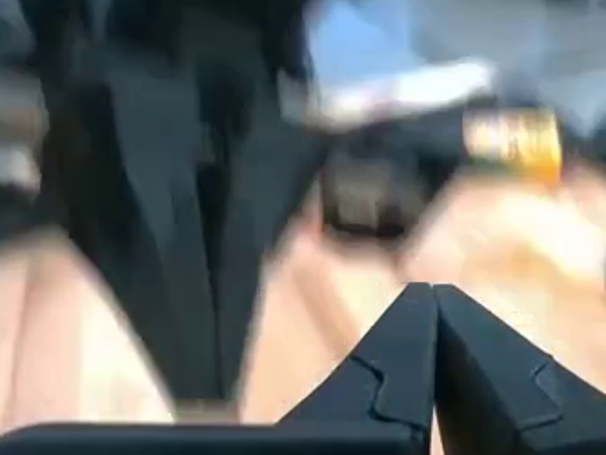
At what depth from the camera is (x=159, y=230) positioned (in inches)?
5.23

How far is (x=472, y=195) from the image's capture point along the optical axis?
1.788ft

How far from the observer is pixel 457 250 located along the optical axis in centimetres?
48.0

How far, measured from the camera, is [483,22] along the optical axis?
3.65 metres

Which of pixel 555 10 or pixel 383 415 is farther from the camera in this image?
pixel 555 10

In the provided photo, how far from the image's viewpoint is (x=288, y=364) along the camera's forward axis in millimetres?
403

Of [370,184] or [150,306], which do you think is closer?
[150,306]

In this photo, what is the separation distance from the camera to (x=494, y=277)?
17.56 inches

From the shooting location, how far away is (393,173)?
205 millimetres

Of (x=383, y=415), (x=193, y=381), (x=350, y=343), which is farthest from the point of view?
(x=350, y=343)

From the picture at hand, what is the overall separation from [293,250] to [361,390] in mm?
443

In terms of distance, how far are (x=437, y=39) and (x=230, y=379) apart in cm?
361.0

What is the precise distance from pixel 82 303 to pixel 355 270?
0.700ft

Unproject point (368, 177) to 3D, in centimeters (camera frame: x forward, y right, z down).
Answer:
(20.0, 2.3, -1.7)

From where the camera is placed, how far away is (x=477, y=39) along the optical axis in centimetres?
338.3

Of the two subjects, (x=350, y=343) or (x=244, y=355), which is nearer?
(x=244, y=355)

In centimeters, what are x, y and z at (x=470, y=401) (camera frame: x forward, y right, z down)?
(7.3, 2.1, 2.2)

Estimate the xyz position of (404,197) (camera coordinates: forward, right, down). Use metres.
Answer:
(0.206, 0.037, -0.011)

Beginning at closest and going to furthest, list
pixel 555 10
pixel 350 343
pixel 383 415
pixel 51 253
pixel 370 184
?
pixel 383 415, pixel 370 184, pixel 350 343, pixel 51 253, pixel 555 10

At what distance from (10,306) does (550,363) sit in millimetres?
498

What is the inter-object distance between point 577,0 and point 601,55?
112.6cm

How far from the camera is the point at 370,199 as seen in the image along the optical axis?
0.664 ft

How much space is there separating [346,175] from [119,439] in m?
0.16
